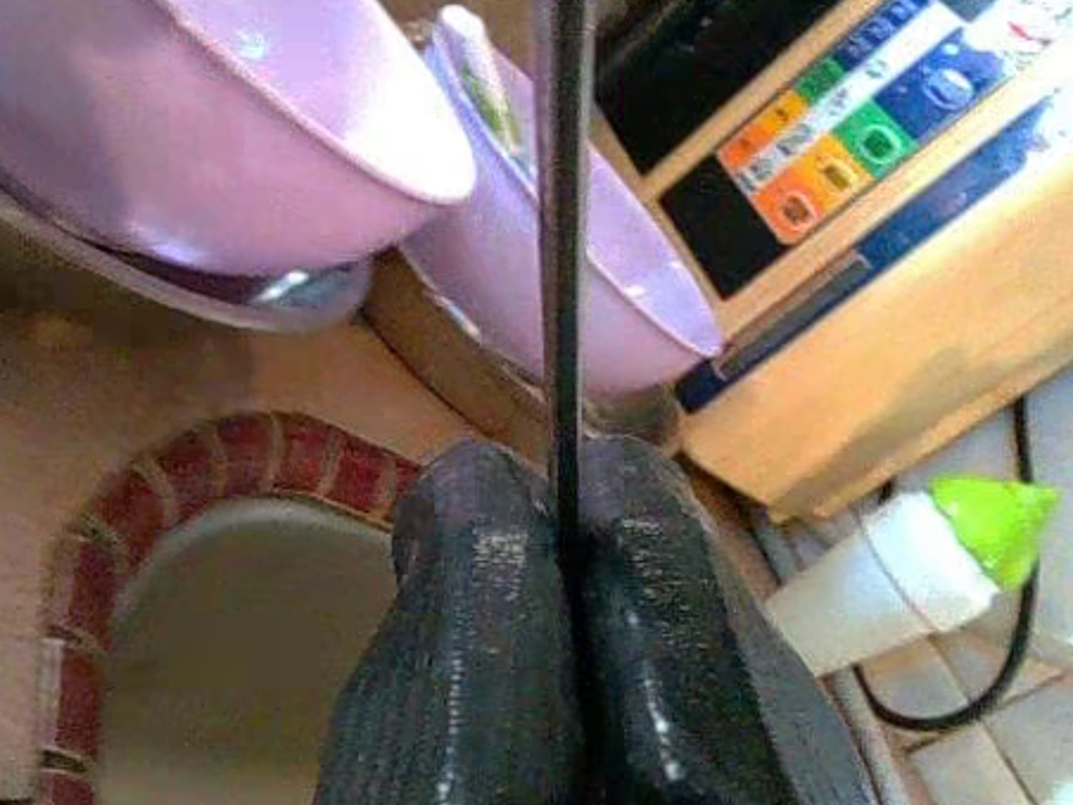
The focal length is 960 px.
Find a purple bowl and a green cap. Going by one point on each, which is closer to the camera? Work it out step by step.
Purple bowl: at (179, 67), depth ≈ 14.6 cm
Green cap: at (998, 518), depth ≈ 34.4 cm
Comparison: 14.6 < 34.4
Closer to the camera: purple bowl
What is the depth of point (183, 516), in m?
0.187
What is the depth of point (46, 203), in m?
0.171
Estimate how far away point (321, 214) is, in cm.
17.3
